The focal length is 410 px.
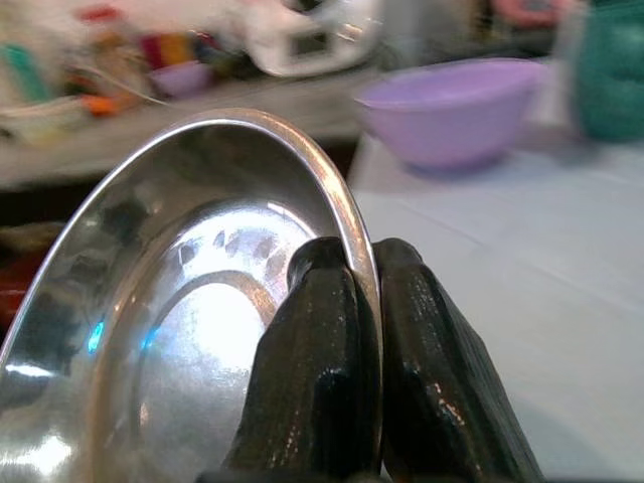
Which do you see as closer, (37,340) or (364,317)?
(364,317)

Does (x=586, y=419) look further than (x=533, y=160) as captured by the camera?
No

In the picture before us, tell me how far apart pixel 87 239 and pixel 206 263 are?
51mm

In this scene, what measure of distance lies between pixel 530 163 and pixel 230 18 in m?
1.02

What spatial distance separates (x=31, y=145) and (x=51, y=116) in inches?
3.20

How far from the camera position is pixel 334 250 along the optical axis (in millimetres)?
86

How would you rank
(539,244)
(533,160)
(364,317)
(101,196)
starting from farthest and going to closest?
1. (533,160)
2. (539,244)
3. (101,196)
4. (364,317)

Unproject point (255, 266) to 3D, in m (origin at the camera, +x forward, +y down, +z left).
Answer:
(0.143, 0.011, 0.024)

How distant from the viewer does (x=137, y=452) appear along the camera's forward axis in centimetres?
14.5

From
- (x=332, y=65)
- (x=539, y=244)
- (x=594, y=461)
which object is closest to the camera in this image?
(x=594, y=461)

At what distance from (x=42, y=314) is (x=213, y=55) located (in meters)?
1.05

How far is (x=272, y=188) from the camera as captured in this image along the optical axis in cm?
14.0

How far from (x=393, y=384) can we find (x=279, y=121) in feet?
0.25

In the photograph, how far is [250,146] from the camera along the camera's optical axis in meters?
0.13

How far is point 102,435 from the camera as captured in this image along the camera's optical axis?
15.3 centimetres

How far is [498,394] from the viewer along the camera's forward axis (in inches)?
2.37

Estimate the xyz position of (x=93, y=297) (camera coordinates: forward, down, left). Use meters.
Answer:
(0.168, 0.026, 0.095)

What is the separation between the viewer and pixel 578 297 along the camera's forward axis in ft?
0.62

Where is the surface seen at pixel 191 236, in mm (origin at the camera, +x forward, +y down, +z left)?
(164, 1, 52)

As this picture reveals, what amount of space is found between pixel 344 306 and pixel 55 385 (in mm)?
149

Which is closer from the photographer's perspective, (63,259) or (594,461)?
(594,461)

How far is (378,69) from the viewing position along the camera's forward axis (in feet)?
2.72

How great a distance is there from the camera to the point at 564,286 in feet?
0.65
